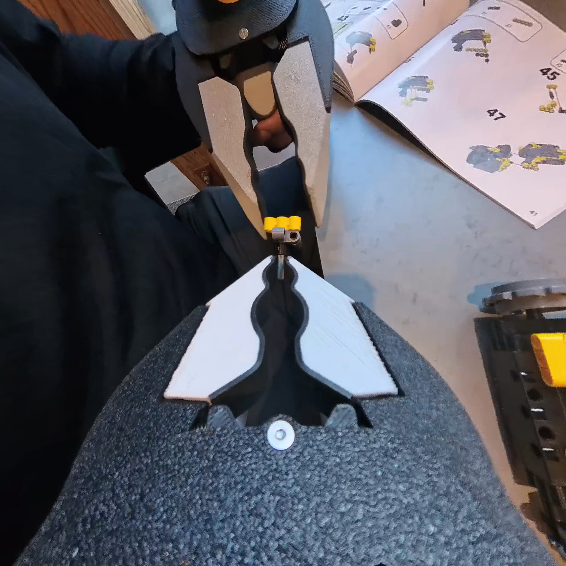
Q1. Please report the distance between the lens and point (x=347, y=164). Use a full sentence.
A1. Measured from the camera, point (x=347, y=164) is 21.3 cm away.

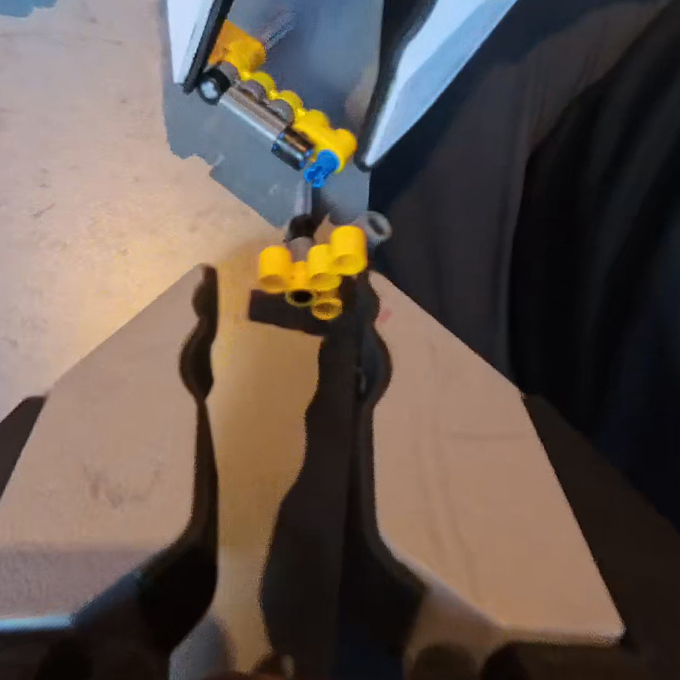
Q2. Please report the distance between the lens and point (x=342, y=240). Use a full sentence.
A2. Measured from the camera, point (x=342, y=240) is 13.7 cm away.

